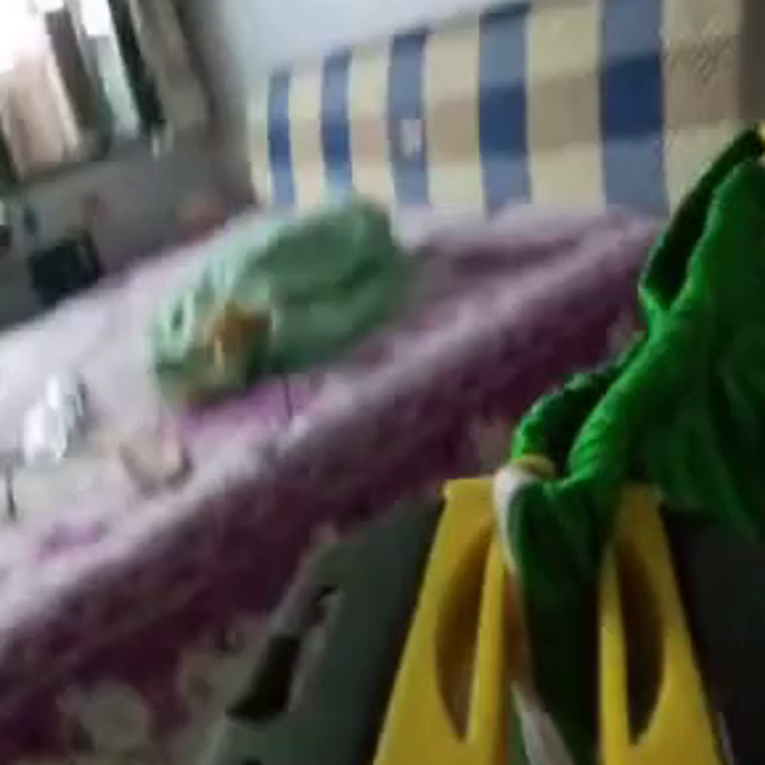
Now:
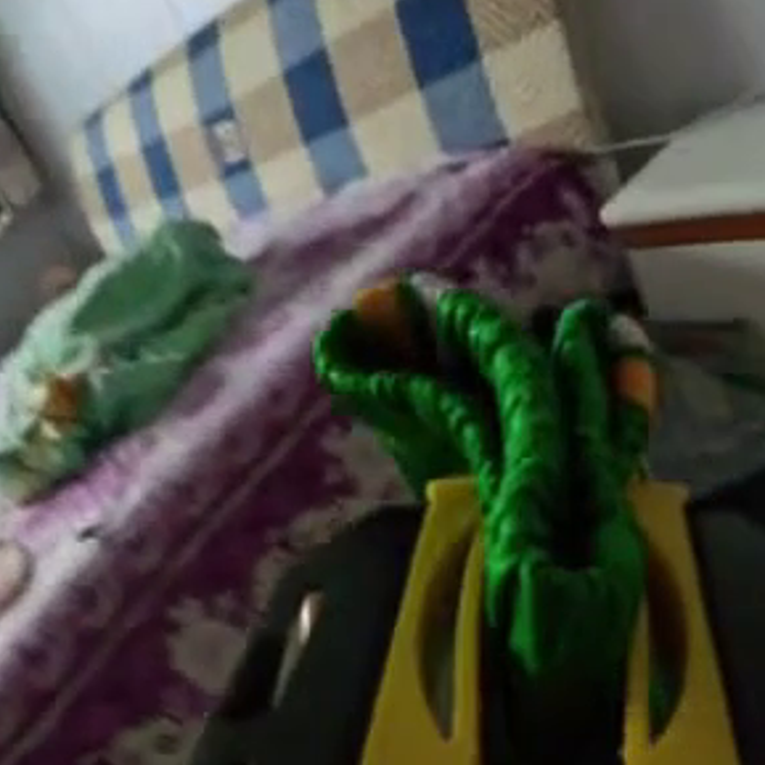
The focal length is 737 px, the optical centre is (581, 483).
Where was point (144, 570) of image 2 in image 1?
[299, 491]
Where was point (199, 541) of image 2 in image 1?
[351, 480]
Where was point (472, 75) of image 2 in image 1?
[651, 146]
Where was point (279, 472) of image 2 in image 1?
[430, 442]
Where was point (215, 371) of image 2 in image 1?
[382, 340]
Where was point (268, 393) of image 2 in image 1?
[436, 372]
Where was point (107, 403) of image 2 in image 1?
[279, 339]
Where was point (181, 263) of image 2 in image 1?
[361, 236]
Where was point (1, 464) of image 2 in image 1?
[165, 366]
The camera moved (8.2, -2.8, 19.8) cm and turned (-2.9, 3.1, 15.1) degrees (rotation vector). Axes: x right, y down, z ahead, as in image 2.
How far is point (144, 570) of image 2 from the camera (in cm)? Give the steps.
Same point in image 1: (299, 491)
Lens distortion: too large to triangulate
Depth ~ 81.0 cm
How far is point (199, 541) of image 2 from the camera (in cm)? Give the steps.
Same point in image 1: (351, 480)
Lens distortion: too large to triangulate
Depth ~ 86.6 cm
